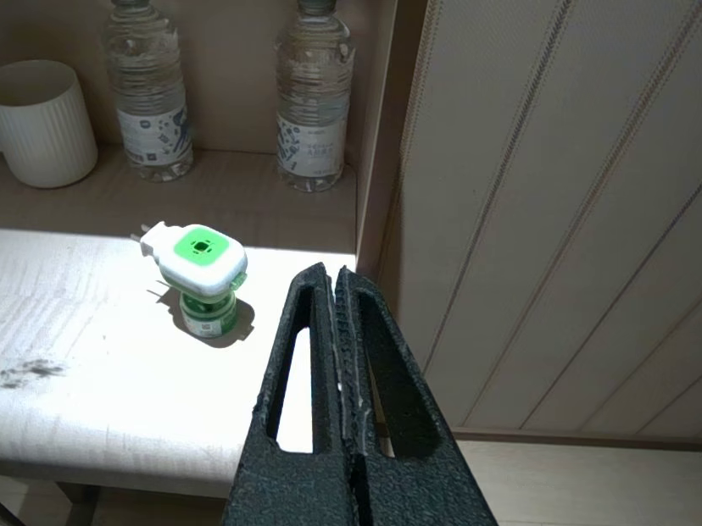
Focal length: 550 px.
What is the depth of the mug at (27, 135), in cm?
49.8
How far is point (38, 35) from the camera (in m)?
0.512
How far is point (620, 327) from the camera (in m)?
0.768
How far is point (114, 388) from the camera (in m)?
0.397
